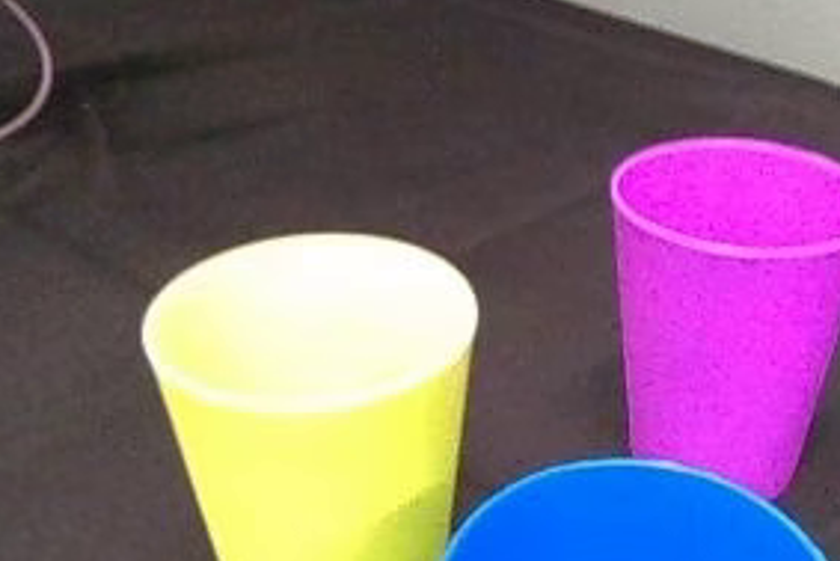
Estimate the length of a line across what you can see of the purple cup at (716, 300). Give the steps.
Real size ≈ 5.6 cm
Edges: (617, 270), (836, 338)
Apparent size = sqrt((836 - 617)^2 + (338 - 270)^2) = 229 px
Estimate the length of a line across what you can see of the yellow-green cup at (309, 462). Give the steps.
Real size ≈ 5.3 cm
Edges: (200, 500), (461, 410)
Apparent size = sqrt((461 - 200)^2 + (500 - 410)^2) = 276 px
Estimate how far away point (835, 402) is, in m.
0.348
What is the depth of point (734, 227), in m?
0.319
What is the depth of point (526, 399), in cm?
34.8
